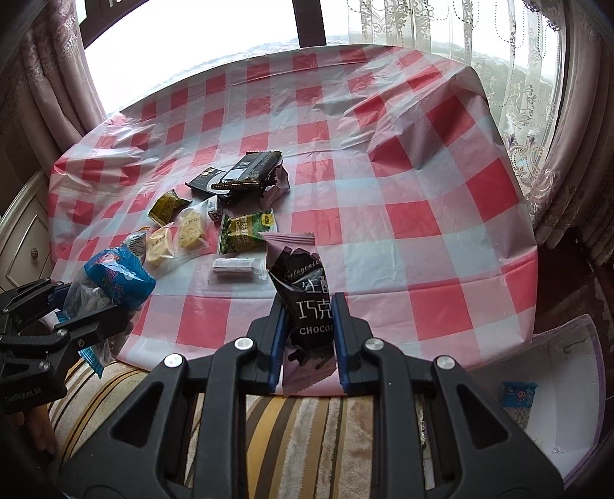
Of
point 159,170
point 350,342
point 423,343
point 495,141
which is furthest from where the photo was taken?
point 159,170

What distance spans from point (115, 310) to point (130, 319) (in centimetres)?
1.3

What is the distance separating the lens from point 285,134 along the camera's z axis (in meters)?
0.404

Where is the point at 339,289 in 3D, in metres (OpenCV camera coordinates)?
(0.027, 0.047, 0.212)

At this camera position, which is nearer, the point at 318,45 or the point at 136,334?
the point at 136,334

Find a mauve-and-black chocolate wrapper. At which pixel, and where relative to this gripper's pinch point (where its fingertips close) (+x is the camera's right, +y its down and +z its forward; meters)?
(303, 303), offset (-0.004, -0.006, -0.022)

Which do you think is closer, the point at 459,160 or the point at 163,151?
the point at 459,160

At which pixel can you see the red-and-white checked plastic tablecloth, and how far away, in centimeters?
(422, 237), 23.5 centimeters

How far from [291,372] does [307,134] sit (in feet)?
1.257

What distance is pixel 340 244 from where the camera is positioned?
24.5 cm

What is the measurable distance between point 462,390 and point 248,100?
1.859ft

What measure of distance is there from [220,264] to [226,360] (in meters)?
0.177

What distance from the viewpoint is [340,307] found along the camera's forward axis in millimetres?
106

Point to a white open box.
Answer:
(568, 384)

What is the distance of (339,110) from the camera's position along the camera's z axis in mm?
396

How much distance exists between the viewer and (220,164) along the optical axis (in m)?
0.395

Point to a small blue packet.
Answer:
(518, 395)

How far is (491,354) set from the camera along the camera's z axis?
142mm

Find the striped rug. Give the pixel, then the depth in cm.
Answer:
(307, 434), 11.3 cm

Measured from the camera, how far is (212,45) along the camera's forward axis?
1.810 ft

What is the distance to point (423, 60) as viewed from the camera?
0.937 feet

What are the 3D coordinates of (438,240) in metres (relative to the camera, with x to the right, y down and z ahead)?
(0.138, 0.003, 0.229)
